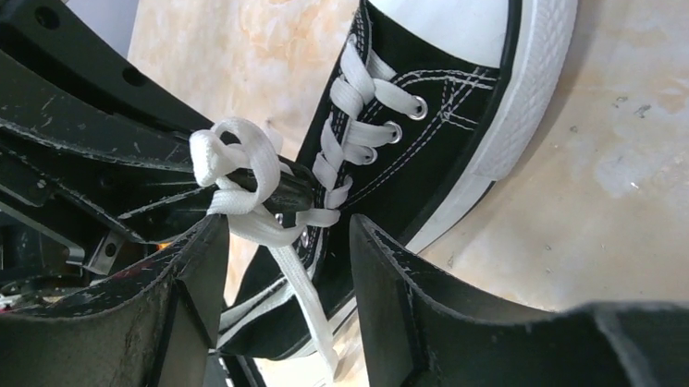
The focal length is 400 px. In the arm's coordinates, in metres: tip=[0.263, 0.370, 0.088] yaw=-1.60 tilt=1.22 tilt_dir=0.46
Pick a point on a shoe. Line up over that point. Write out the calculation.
Shoe: at (445, 77)
Where the gripper would land: (338, 222)
Offset right in the picture ≈ 0.047 m
Offset up in the picture ≈ 0.051 m
Picture right, in the arm's axes = (cos(yaw), sin(yaw)) = (cos(-1.60), sin(-1.60)) = (-0.029, -1.000)
Picture up, in the arm's axes = (-sin(yaw), cos(yaw)) = (1.000, -0.029)
Move = offset right × picture right + offset up × picture up = 0.047 × (-0.029, -1.000) + 0.051 × (1.000, -0.029) = (0.050, -0.048) m
Target = tip + move = (0.263, 0.370) + (0.050, -0.048) = (0.313, 0.322) m
Length of the move = √(0.050² + (-0.048)²) = 0.069 m
Lined up before the move (within 0.02 m)? 0.069 ≥ 0.02, so no
